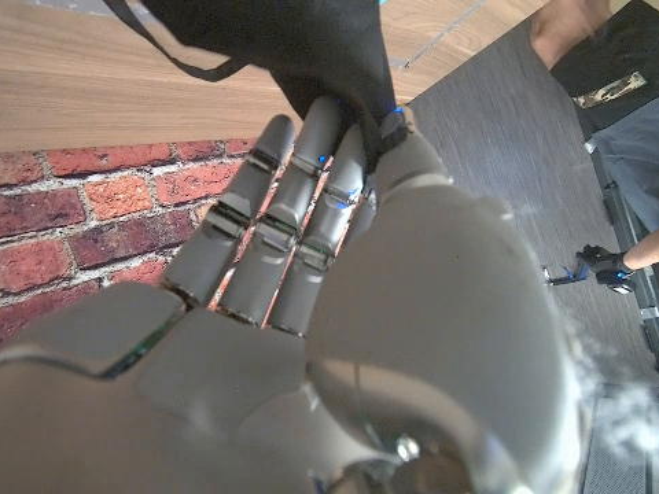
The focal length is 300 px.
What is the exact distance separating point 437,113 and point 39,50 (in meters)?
2.120

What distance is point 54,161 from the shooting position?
1.441 feet

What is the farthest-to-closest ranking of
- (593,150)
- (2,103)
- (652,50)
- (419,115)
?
(419,115)
(593,150)
(652,50)
(2,103)

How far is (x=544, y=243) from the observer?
1.831 meters

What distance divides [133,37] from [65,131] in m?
0.187

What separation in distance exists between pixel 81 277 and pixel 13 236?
0.311 feet

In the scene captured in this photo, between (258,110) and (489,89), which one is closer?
(258,110)

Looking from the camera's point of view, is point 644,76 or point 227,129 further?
point 644,76

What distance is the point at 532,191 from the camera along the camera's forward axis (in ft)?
5.980

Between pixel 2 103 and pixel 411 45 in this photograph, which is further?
pixel 411 45

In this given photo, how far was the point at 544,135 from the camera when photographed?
5.709ft

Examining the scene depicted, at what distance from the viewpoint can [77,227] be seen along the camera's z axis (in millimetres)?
442

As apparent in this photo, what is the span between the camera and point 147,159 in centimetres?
52.6

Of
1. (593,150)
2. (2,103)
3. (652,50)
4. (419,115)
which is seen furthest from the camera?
(419,115)

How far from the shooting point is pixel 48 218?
0.422 metres

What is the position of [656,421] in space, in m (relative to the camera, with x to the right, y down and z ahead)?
(1.525, 0.760, 1.512)

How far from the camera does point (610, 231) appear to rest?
1.647 metres

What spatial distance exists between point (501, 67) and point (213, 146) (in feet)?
6.029

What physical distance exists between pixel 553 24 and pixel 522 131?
2.982ft

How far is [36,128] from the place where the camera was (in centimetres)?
38.0

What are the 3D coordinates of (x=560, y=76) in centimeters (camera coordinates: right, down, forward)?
(71.3, -48.9, 101.5)

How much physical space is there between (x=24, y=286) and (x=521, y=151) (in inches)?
84.14

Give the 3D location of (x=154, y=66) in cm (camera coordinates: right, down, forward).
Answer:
(-21.9, -20.7, 37.3)
